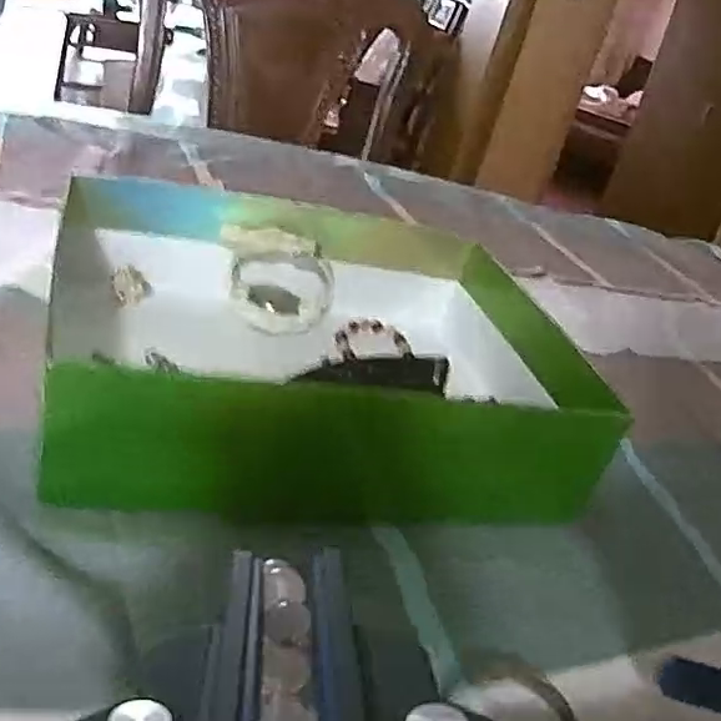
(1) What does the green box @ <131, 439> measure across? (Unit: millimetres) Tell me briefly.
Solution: About 293 mm, judging by the image.
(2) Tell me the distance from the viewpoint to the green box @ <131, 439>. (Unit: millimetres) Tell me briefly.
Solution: Close to 292 mm.
